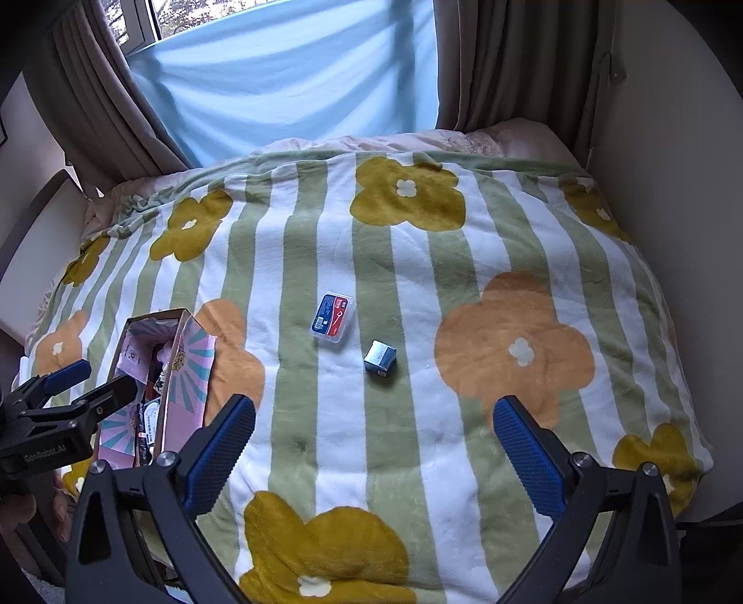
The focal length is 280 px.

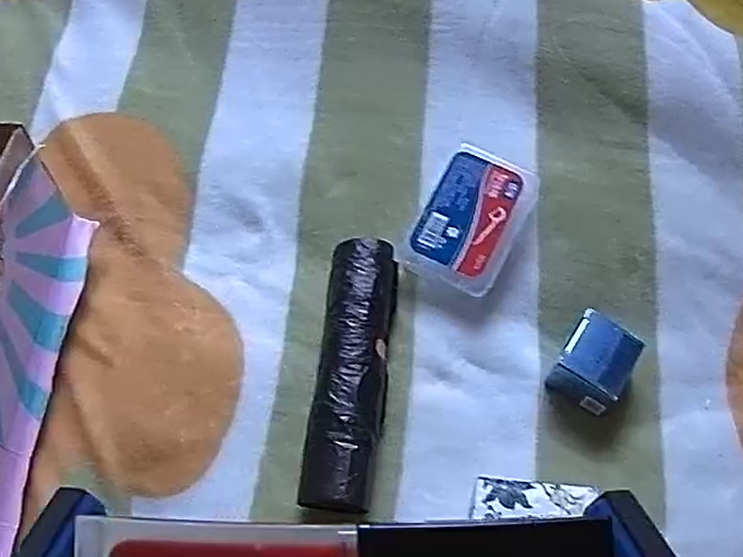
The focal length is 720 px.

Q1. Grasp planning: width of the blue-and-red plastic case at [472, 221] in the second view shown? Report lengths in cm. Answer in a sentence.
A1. In reality, the blue-and-red plastic case at [472, 221] in the second view shown is 5.3 centimetres wide.

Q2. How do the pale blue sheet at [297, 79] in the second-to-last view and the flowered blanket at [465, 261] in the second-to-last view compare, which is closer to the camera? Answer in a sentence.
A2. From the camera's viewpoint, the closer of the pale blue sheet at [297, 79] in the second-to-last view and the flowered blanket at [465, 261] in the second-to-last view is the flowered blanket.

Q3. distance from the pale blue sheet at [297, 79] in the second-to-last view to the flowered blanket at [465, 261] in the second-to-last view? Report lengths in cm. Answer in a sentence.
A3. In the real scene, the pale blue sheet at [297, 79] in the second-to-last view and the flowered blanket at [465, 261] in the second-to-last view are separated by 88.4 centimetres, point to point.

